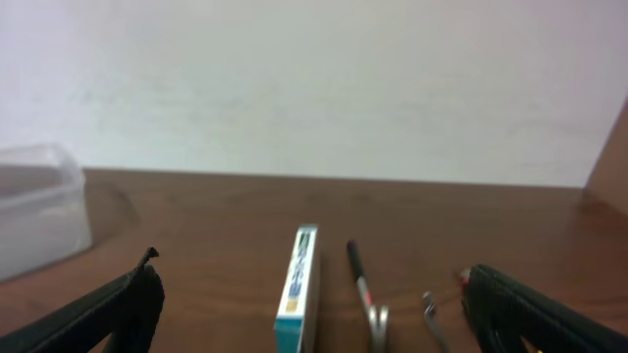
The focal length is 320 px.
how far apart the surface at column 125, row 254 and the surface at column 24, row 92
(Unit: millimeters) My estimate is 421 millimetres.
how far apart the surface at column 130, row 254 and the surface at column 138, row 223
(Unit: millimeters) My estimate is 77 millimetres.
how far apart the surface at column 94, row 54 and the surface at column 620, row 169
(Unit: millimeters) My estimate is 955 millimetres.
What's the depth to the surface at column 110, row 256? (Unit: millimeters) That's 402 millimetres.
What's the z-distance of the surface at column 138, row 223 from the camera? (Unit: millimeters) About 473 millimetres.
